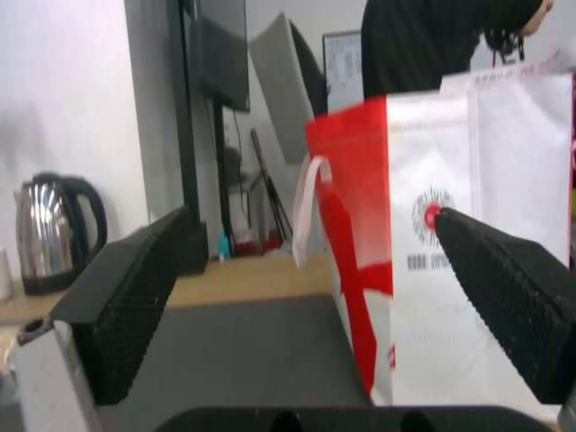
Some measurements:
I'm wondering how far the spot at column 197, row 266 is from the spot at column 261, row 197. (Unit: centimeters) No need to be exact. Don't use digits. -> One hundred ninety-nine centimetres.
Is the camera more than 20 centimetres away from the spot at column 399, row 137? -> Yep.
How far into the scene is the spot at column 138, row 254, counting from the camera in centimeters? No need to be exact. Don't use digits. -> Eight centimetres.
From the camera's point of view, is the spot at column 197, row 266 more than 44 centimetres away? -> Yep.
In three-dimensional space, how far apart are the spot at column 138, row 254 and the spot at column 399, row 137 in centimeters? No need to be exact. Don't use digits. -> Twenty-seven centimetres.
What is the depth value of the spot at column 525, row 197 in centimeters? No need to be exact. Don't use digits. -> Twenty-nine centimetres.
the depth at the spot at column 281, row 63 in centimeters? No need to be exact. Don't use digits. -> One hundred sixty-five centimetres.
